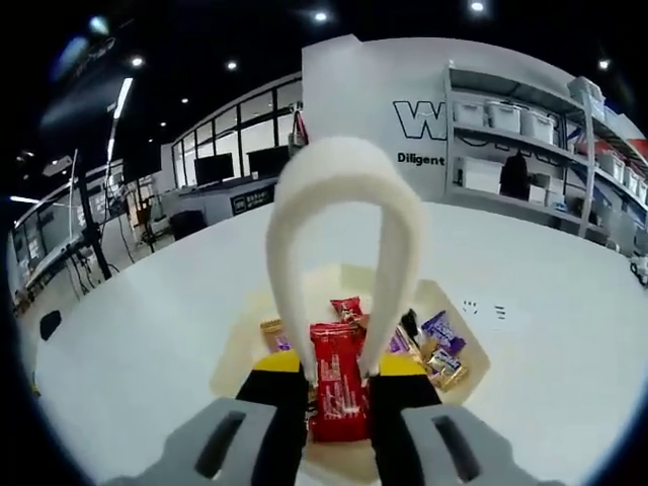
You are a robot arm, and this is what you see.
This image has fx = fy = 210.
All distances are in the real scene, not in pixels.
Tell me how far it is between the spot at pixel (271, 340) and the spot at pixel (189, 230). 2405 mm
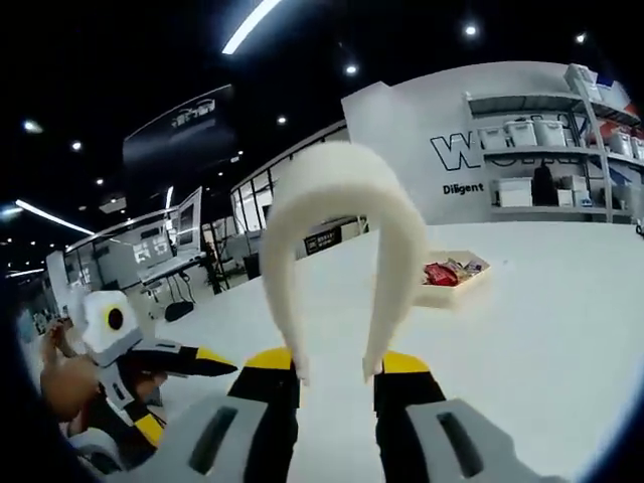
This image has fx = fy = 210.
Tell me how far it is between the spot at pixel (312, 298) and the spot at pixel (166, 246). 5607 mm
